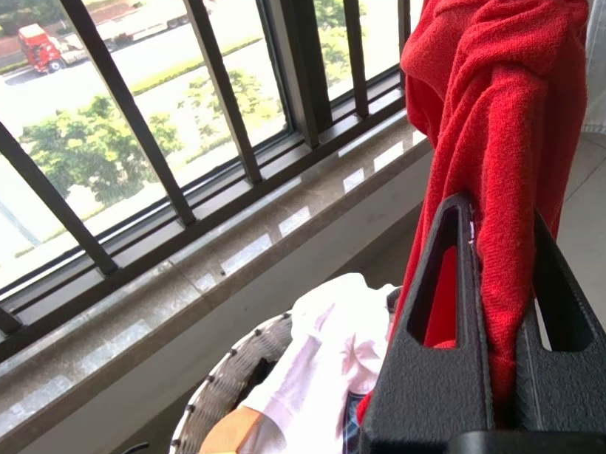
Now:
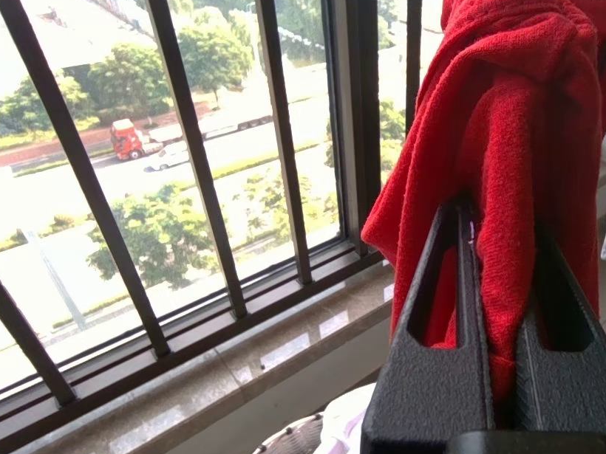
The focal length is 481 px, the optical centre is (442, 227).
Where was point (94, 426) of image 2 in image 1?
[52, 350]
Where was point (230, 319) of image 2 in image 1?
[179, 228]
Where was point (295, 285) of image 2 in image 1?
[245, 185]
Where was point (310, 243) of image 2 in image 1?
[254, 141]
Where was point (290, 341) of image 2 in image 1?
[249, 244]
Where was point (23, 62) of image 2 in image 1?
out of view
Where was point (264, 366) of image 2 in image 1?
[225, 272]
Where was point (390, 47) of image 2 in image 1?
out of view
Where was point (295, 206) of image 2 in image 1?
[227, 96]
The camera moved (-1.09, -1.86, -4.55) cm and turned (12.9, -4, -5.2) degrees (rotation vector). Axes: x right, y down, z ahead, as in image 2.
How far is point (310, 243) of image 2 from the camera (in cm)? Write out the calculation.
Same point in image 1: (254, 141)
Lens distortion: small
Without the rotation = (254, 141) rotated by (-12.9, 4, 5.2) degrees = (298, 236)
Disparity in x = 298 - 310 = -12 px
Pixels from centre = 298 - 442 = -144 px
Depth = (focal length · move right - pixels from centre · move ahead) / disparity = (481 · (-1.09) - (-144) · (-4.55)) / (-12) = (-524.29 - 655.2) / (-12) = -1179.49 / (-12) = 98.3 cm
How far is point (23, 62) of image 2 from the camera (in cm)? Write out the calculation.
Same point in image 1: out of view, so can't triangulate
Depth by eye ≈ 50.6 cm
